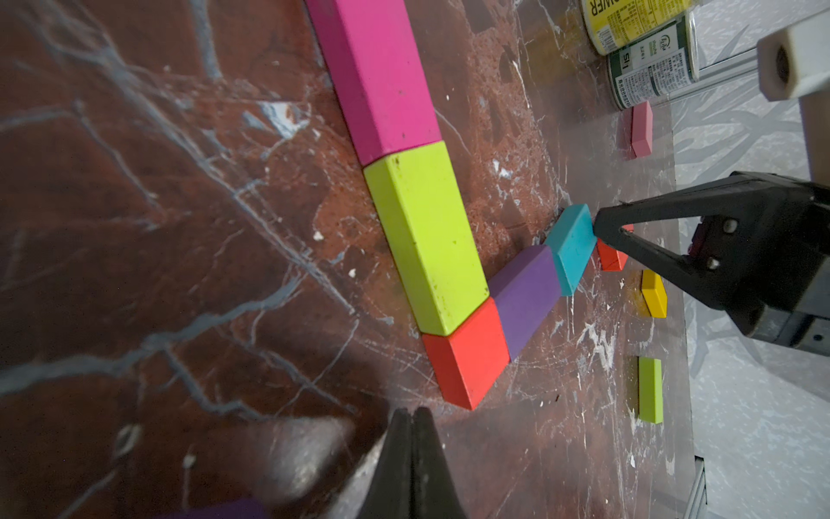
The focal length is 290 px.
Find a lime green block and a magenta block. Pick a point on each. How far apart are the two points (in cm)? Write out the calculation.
Lime green block: pixel (413, 188), depth ~ 9.4 cm
Magenta block: pixel (364, 31), depth ~ 8.5 cm
Offset in the image plane ~ 4.4 cm
Depth offset = 9.4 - 8.5 = 0.9 cm
Distance = sqrt(offset in the image plane**2 + depth offset**2) = sqrt(4.4**2 + 0.9**2) = 4.5 cm
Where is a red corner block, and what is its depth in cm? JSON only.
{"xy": [468, 355], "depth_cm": 10.7}
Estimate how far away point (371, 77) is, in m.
0.09
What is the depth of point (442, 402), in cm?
11.8
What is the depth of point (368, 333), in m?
0.10
